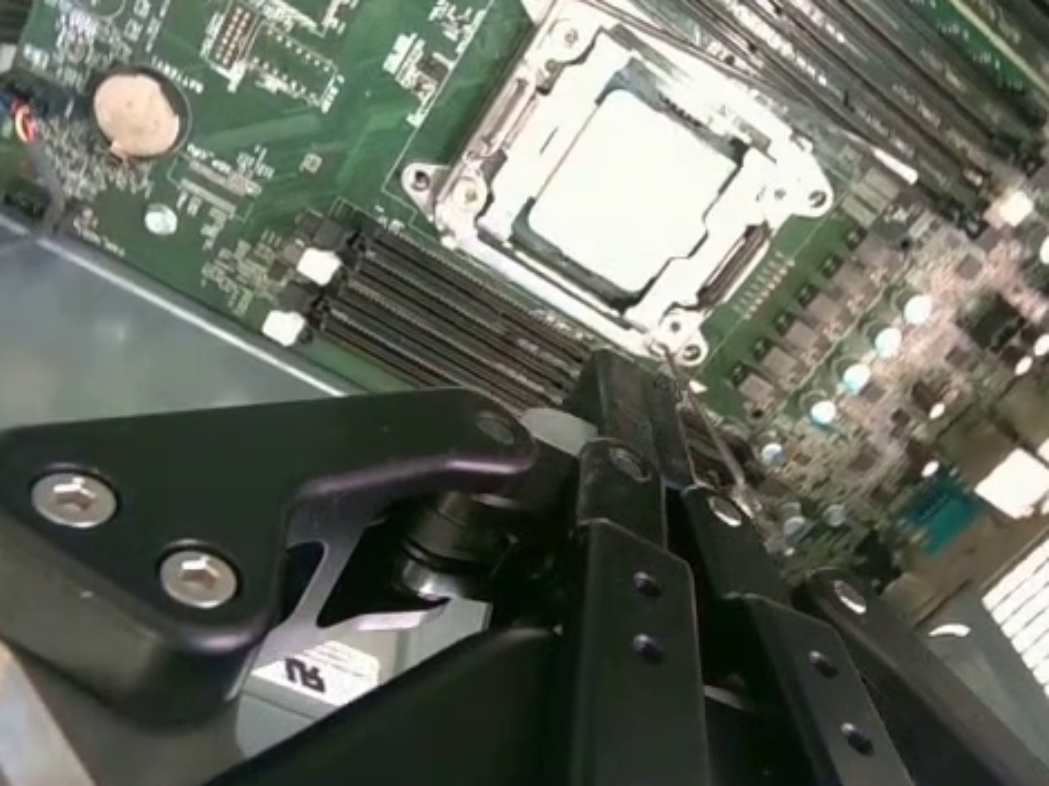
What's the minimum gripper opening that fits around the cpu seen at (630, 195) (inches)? ~1.7 in
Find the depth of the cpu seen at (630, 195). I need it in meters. ~0.235 m
